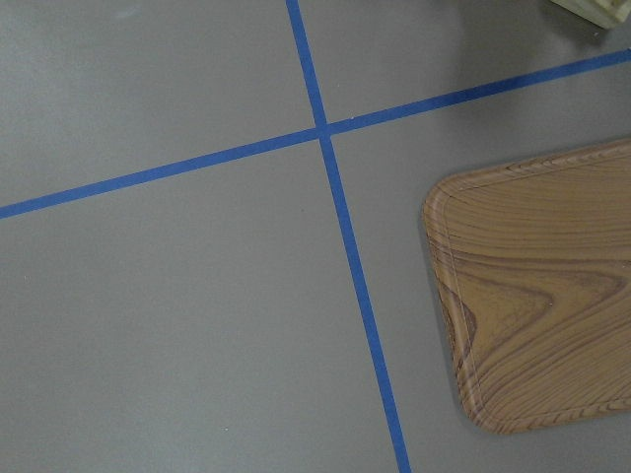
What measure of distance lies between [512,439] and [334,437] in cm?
15.0

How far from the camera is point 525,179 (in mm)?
370

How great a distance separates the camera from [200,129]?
1.308 ft

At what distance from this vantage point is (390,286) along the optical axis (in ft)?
1.28

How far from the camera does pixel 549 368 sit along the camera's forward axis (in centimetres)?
37.0

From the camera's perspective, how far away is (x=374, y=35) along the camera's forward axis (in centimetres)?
39.0

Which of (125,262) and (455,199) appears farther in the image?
(125,262)

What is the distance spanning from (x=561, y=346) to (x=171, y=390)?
0.33 metres

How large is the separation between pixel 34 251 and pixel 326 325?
269 millimetres

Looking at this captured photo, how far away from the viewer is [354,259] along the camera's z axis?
39.3 centimetres

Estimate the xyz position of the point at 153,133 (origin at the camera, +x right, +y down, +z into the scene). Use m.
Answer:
(-0.142, -0.092, 0.401)

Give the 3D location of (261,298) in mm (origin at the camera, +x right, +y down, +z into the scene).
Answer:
(-47, 52, 398)

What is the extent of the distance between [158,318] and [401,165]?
0.822 ft

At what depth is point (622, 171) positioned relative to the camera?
1.201ft

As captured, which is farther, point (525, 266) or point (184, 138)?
point (184, 138)

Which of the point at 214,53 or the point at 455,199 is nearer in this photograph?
the point at 455,199

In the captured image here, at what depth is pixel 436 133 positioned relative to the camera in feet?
1.27

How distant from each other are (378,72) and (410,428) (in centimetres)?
30.6

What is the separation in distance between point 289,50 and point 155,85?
12.1cm

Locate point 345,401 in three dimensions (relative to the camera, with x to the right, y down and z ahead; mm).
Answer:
(26, 141, 395)

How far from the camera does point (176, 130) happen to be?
40.0cm
